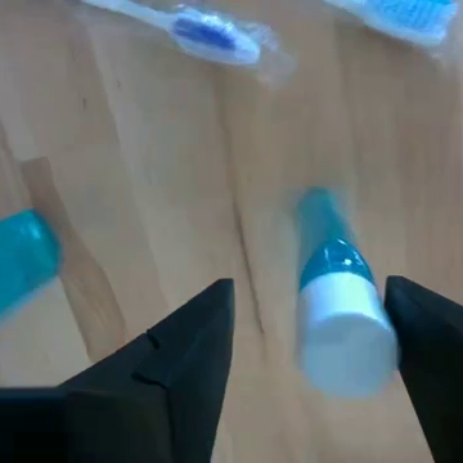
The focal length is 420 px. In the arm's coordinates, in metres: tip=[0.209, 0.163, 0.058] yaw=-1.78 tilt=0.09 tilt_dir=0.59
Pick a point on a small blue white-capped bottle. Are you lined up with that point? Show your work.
Small blue white-capped bottle: at (340, 322)
Going straight down, the gripper lands at: (318, 298)
Error right in the image ~ 0.004 m
Error up in the image ~ 0.003 m
Image right, in the arm's axes = (cos(yaw), sin(yaw)) = (cos(-1.78), sin(-1.78)) = (-0.208, -0.978)
Image up, in the arm's axes = (-sin(yaw), cos(yaw)) = (0.978, -0.208)
Move = error right * image right + error up * image up = 0.004 * (-0.208, -0.978) + 0.003 * (0.978, -0.208) = (0.002, -0.005) m
New position = tip + move = (0.209, 0.163) + (0.002, -0.005) = (0.211, 0.158) m
Length of the move = sqrt(0.002**2 + (-0.005)**2) = 0.005 m
Lined up (within 0.02 m)? 0.005 < 0.02, so yes
